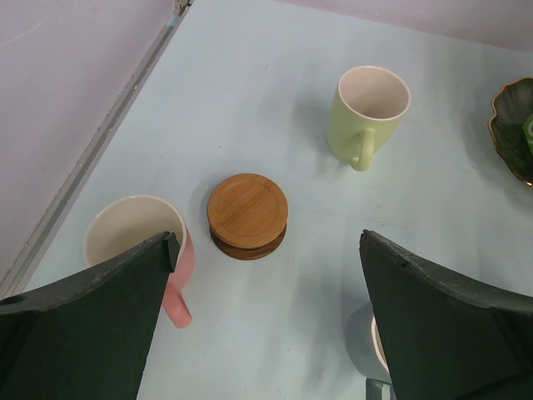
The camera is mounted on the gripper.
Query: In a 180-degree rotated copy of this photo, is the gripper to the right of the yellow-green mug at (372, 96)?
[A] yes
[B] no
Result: [A]
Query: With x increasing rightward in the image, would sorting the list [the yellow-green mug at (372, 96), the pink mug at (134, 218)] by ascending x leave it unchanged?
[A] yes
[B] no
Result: [B]
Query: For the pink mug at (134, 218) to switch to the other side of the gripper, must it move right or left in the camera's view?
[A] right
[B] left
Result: [A]
